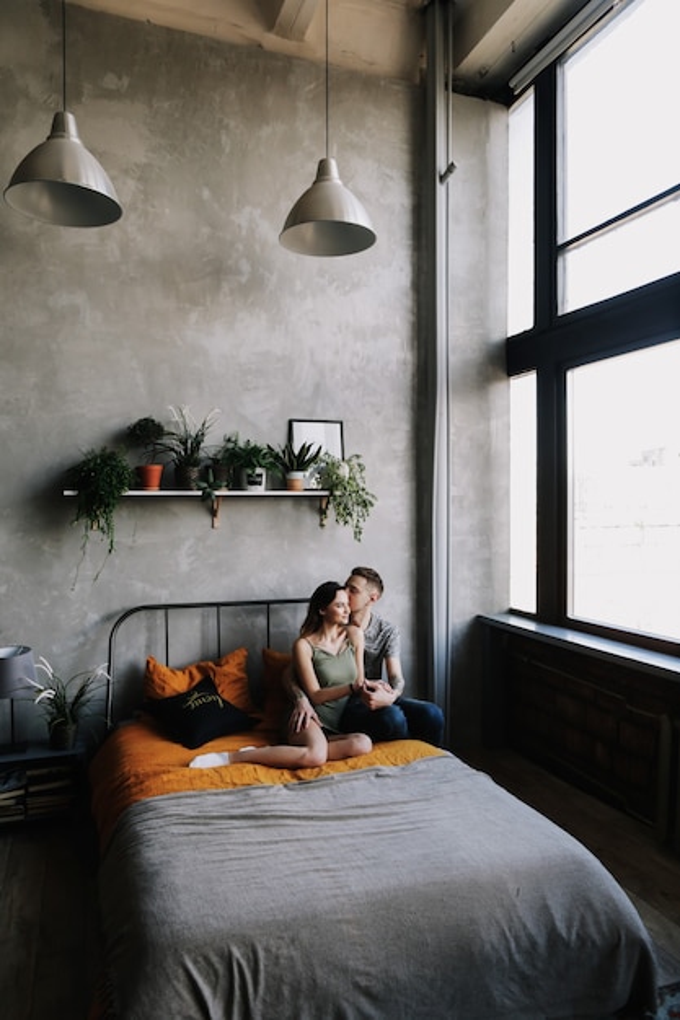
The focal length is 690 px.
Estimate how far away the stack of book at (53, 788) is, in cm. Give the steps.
Opposite edges: (50, 766), (50, 815)
Physical size ≈ 24.8 cm
Size in the image = 815 − 766 = 49 px
Distance from the camera = focal length × physical size ÷ size in the image = 690 × 24.8 ÷ 49 = 349.2 cm
